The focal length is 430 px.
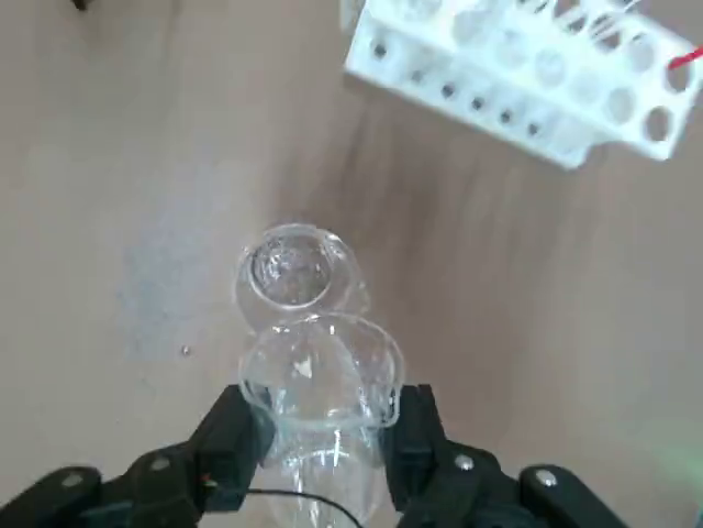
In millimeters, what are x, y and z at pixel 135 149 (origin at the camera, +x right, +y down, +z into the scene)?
(-161, -88, 310)

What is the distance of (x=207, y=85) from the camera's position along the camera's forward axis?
12.29 inches

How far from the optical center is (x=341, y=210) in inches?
13.58

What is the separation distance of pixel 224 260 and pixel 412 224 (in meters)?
0.156

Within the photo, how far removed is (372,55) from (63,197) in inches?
9.94

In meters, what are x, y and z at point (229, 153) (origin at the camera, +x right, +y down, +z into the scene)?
(-0.096, -0.088, 0.322)

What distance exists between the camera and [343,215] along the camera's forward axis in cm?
34.6

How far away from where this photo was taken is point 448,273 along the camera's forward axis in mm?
371

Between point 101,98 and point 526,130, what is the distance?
33.1 centimetres

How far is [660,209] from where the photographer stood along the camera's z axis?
401 mm

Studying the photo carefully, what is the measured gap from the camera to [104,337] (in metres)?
0.327

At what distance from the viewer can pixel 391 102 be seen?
0.338m

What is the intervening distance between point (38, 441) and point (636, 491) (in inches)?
22.49

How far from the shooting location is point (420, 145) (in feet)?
1.143

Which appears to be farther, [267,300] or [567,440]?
[567,440]

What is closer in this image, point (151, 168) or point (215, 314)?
point (151, 168)

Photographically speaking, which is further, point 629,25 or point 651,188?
point 651,188

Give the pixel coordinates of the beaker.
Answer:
[324, 378]
